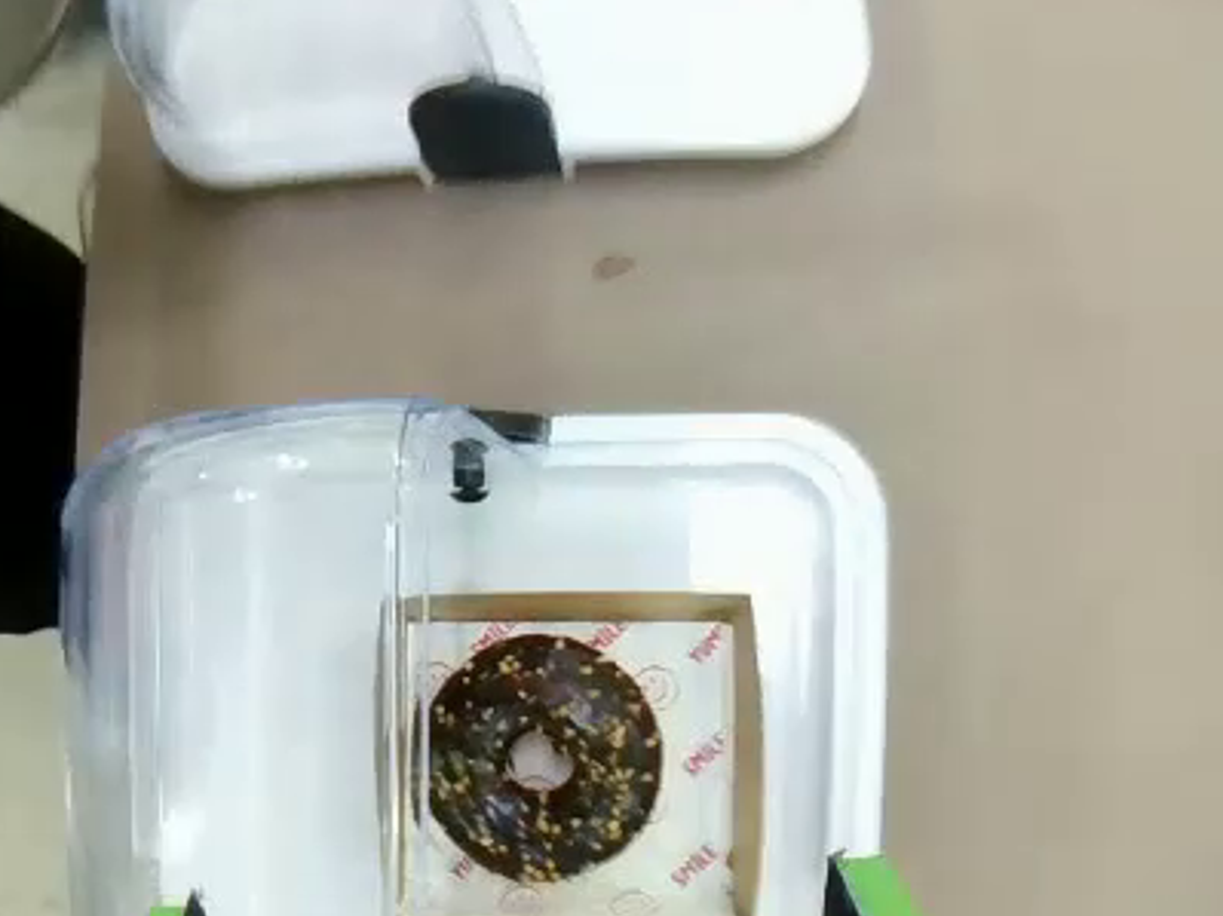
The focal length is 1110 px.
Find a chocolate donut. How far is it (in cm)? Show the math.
Pixel: (537, 681)
Edges: (545, 635), (545, 880)
Size in pixels = 880 - 635 = 245 px
True size: about 9.3 cm
Distance = focal length * true size / size in pixels = 1110 * 9.3 / 245 = 42.1 cm
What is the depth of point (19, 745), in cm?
144.4
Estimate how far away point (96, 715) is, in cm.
43.0
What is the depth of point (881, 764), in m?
0.398
